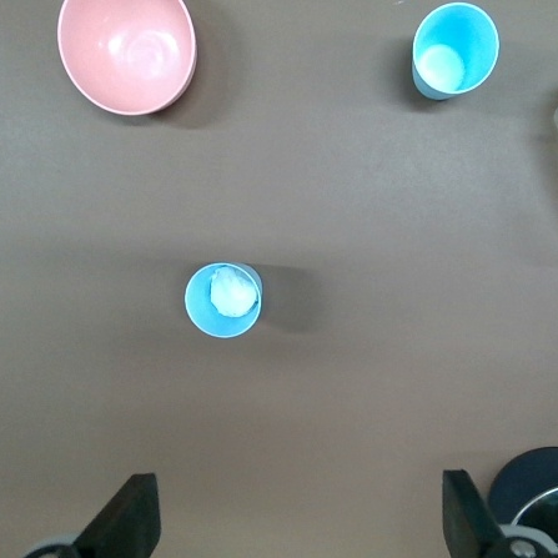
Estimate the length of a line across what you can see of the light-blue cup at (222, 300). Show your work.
Physical size ~ 8.7 cm
Edge pixels: (185, 300), (261, 300)
Size in pixels = 261 - 185 = 76 px
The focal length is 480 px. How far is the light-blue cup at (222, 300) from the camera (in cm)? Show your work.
Depth = focal length * physical size / size in pixels = 480 * 8.7 / 76 = 54.9 cm
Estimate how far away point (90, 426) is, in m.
0.62
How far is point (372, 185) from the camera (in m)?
0.55
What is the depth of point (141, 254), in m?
0.57
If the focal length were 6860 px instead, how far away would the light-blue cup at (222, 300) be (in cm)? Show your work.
Depth = focal length * physical size / size in pixels = 6860 * 8.7 / 76 = 785.3 cm
